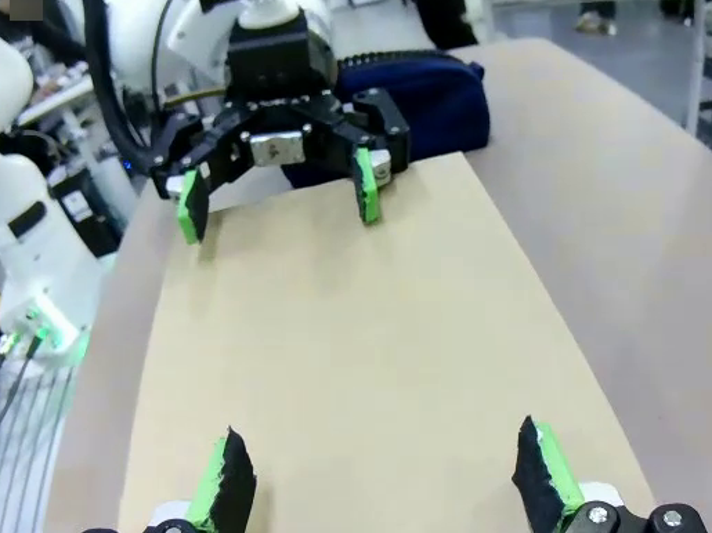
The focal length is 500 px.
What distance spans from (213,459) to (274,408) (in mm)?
52

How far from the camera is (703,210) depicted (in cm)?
33.5

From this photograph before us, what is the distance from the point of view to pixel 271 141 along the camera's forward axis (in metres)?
0.288

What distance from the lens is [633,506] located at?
0.124 meters

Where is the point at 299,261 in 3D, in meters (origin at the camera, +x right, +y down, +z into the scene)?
(-0.028, -0.002, 0.250)

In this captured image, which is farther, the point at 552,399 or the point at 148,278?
the point at 148,278

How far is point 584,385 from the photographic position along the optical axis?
0.163m

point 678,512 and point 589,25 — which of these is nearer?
point 678,512

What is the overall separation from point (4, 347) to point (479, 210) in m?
0.616

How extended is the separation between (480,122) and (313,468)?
382mm

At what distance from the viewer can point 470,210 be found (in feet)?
0.832

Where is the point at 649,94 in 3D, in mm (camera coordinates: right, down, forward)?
(1549, -941, 2275)

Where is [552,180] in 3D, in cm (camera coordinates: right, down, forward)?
(16.8, -7.6, 40.8)

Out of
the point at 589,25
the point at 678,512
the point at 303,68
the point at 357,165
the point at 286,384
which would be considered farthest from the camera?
the point at 589,25

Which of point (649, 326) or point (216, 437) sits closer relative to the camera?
point (216, 437)

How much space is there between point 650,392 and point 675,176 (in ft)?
0.771

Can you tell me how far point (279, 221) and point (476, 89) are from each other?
258mm

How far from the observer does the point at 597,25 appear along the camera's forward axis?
3.208 meters

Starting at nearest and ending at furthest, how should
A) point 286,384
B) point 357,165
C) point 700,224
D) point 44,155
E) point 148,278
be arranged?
point 286,384, point 357,165, point 700,224, point 148,278, point 44,155

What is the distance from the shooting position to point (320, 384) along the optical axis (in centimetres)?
19.0

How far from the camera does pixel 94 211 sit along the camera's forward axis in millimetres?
1846

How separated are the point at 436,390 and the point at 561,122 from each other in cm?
40.6

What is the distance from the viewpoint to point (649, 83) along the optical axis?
7.824 ft
